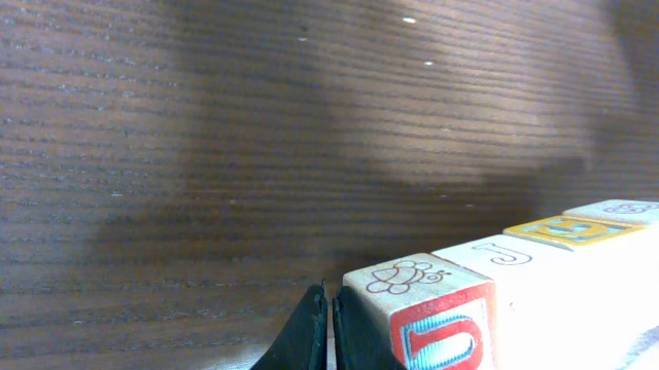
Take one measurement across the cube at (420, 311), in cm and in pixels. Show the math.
True size ~ 3.1 cm
Edge pixels: (370, 311), (494, 311)
Size in the image = 494 - 370 = 124 px
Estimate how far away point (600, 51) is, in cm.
16.8
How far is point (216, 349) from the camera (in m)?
0.099
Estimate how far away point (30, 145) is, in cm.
8.5
